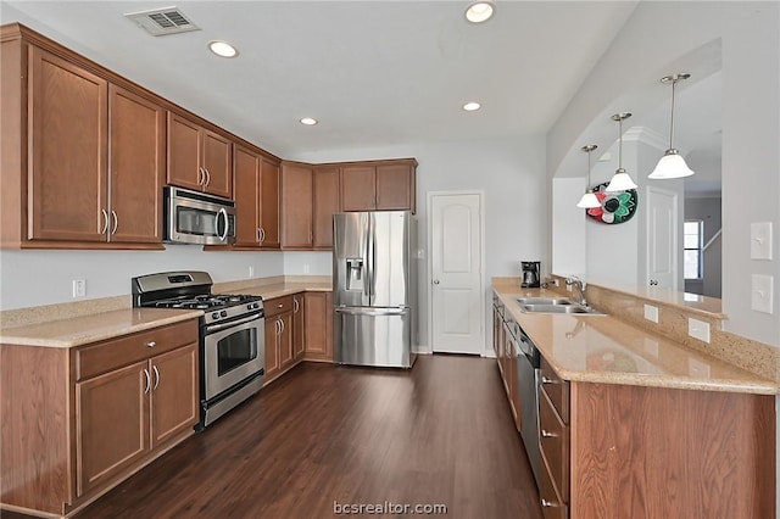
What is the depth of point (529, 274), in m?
4.012
